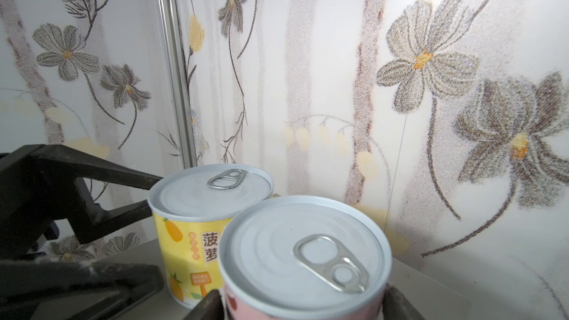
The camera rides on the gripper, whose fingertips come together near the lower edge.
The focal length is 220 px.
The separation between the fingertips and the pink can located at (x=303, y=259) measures 1.9 cm.
